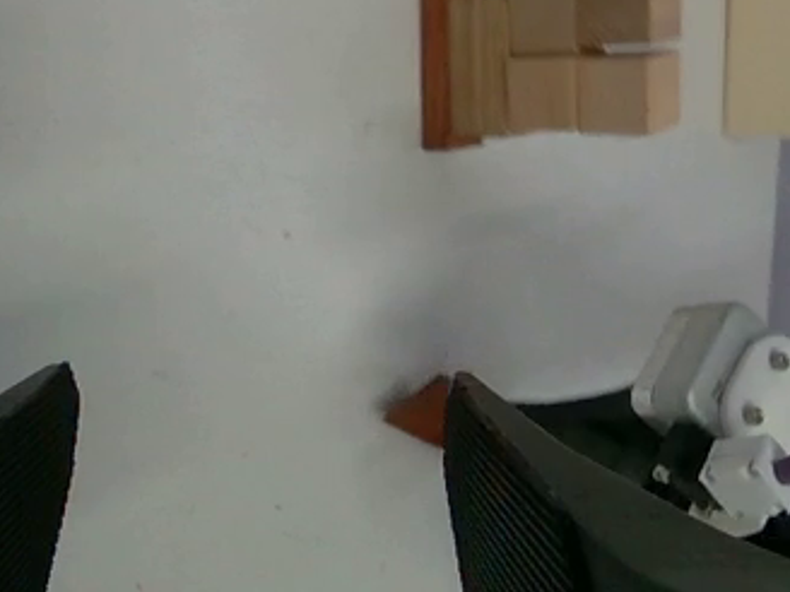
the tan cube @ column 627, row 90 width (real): 3.9 cm
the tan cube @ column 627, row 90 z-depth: 35.6 cm
